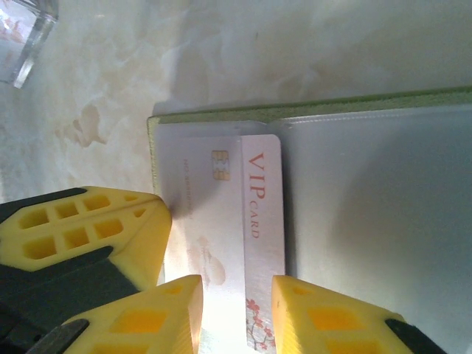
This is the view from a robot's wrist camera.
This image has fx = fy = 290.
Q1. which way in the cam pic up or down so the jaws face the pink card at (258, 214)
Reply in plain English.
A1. For the fingers to point right at the pink card at (258, 214), the wrist-cam view says move up.

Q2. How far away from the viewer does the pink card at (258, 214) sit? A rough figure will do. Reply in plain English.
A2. Relative to the camera, the pink card at (258, 214) sits at a depth of 0.11 m.

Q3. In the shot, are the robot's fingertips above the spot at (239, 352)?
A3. Yes.

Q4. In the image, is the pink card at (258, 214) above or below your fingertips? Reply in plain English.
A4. The pink card at (258, 214) appears above the fingertips in the image.

